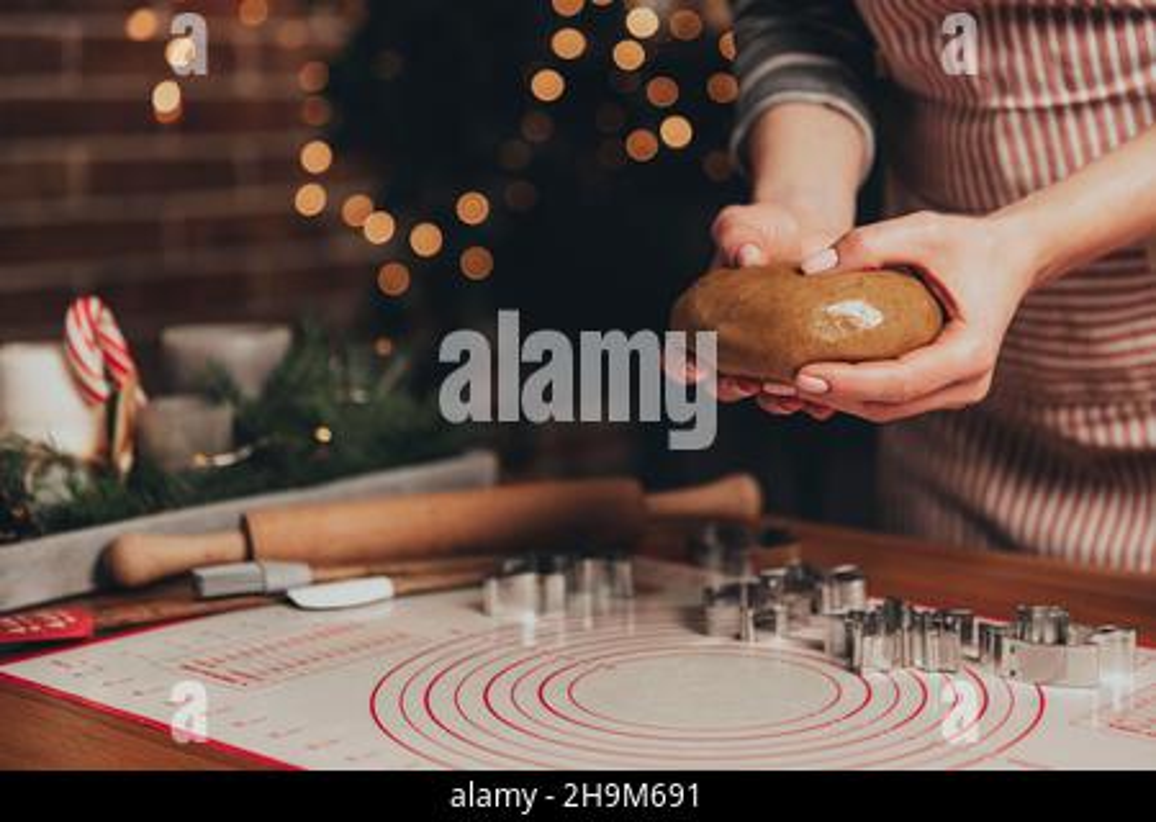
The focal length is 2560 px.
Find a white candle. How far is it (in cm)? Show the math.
Pixel: (224, 353)
Edge pixels: (163, 355), (289, 348)
Size in pixels = √((289 − 163)² + (355 − 348)²) = 126 px
Actual size ≈ 8.7 cm
Distance = focal length × actual size / size in pixels = 2560 × 8.7 / 126 = 176.8 cm
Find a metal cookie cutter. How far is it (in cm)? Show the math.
Pixel: (558, 584)
Edge pixels: (484, 592), (633, 574)
Size in pixels = √((633 − 484)² + (592 − 574)²) = 150 px
Actual size ≈ 9.2 cm
Distance = focal length × actual size / size in pixels = 2560 × 9.2 / 150 = 157.0 cm
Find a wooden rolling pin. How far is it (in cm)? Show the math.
Pixel: (435, 527)
Edge pixels: (106, 558), (759, 497)
Size in pixels = √((759 − 106)² + (558 − 497)²) = 656 px
Actual size ≈ 42.9 cm
Distance = focal length × actual size / size in pixels = 2560 × 42.9 / 656 = 167.4 cm
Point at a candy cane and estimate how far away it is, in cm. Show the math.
Pixel: (96, 350)
Edge pixels: (83, 299), (106, 402)
Size in pixels = √((106 − 83)² + (402 − 299)²) = 106 px
Actual size ≈ 6.8 cm
Distance = focal length × actual size / size in pixels = 2560 × 6.8 / 106 = 164.2 cm
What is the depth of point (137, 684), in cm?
141.4
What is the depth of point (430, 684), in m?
1.403
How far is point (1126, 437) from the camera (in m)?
1.738
